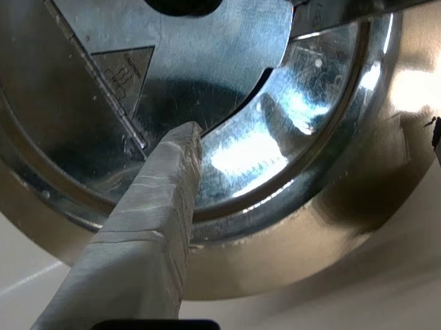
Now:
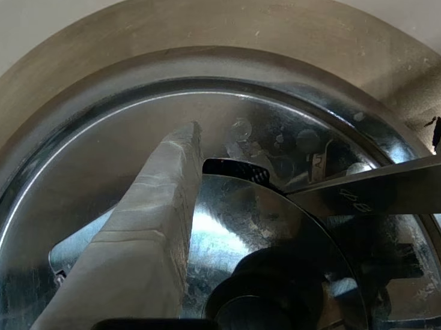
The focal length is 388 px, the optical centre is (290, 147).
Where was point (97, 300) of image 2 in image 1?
on the gripper
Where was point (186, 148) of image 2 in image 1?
on the gripper
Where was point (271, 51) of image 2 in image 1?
out of view
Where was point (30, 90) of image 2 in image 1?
out of view
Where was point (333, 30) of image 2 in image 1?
out of view
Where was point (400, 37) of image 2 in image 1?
out of view
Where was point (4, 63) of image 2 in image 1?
out of view
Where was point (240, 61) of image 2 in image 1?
out of view
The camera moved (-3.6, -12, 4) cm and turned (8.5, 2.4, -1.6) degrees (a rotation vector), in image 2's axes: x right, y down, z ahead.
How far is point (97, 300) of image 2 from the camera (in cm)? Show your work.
In image 1: it moves with the camera, so can't triangulate
Depth ≈ 6.7 cm
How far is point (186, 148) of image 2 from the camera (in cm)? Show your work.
In image 1: it moves with the camera, so can't triangulate
Depth ≈ 11.0 cm
